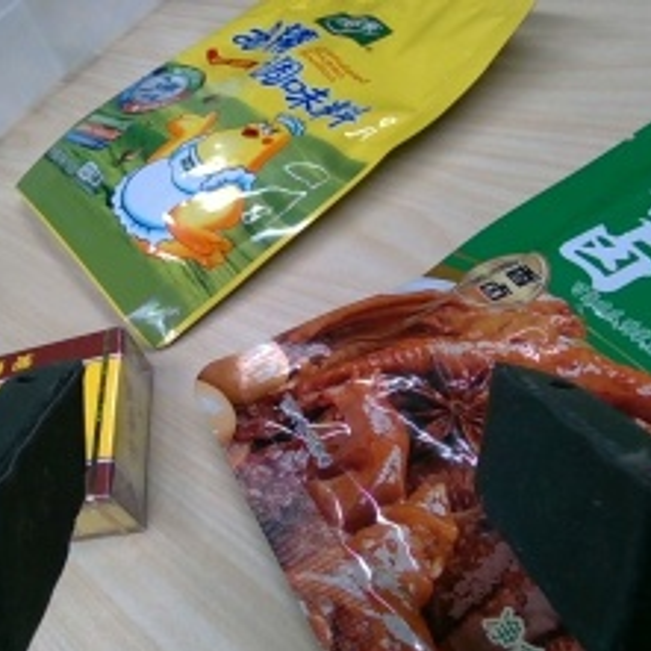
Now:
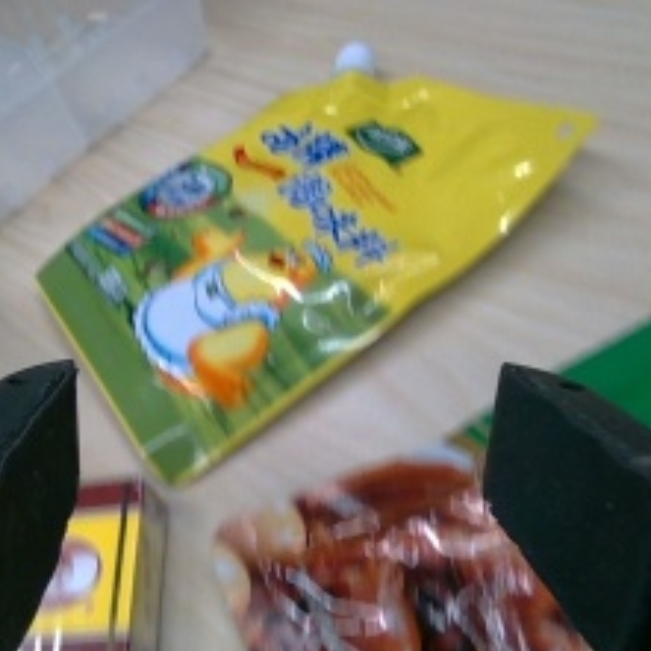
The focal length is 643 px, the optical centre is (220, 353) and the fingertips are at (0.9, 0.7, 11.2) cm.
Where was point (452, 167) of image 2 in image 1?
[420, 40]
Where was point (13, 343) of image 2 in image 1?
out of view
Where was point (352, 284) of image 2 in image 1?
[326, 146]
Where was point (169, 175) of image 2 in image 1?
[143, 79]
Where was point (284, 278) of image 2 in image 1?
[258, 146]
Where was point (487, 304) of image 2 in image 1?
[459, 153]
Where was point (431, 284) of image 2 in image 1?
[403, 140]
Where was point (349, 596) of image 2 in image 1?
[334, 410]
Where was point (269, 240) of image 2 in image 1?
[243, 116]
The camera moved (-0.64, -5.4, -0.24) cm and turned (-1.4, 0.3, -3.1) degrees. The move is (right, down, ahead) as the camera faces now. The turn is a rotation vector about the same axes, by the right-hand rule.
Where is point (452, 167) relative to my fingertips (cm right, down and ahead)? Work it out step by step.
Match in image 1: (420, 40)
Lens distortion: small
Without the rotation = (420, 40) rotated by (1.4, -0.3, 3.1) degrees = (436, 32)
Shift in y = 32 - 167 = -135 px
Pixels from centre = 32 - 353 = -321 px
Depth = (focal length * move down - pixels from centre * move ahead) / shift = (643 * (-5.4) - (-321) * (-0.24)) / (-135) = (-3472.2 - 77.04) / (-135) = -3549.24 / (-135) = 26.3 cm
Right of the camera = (x - centre x) * depth / focal length = (452 - 220) * 26.3 / 643 = 9.5 cm
Down from the camera = (y - centre y) * depth / focal length = (167 - 353) * 26.3 / 643 = -7.6 cm
From the fingertips = (right, down, depth) - fingertips = (9.5, -7.6, 26.3) - (0.9, 0.7, 11.2) = (8.6, -8.3, 15.1) cm
Would closing now pinch that exact spot? no
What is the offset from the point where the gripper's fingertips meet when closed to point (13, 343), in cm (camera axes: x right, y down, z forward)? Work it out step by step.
Match in image 1: out of view, so can't triangulate
Depth ≈ 29.0 cm
Right of the camera = (x - centre x) * depth / focal length = (13 - 220) * 29.0 / 643 = -9.3 cm
Down from the camera = (y - centre y) * depth / focal length = (343 - 353) * 29.0 / 643 = -0.5 cm
From the fingertips = (right, down, depth) - fingertips = (-9.3, -0.5, 29.0) - (0.9, 0.7, 11.2) = (-10.2, -1.2, 17.8) cm
Would closing now pinch that exact spot? no
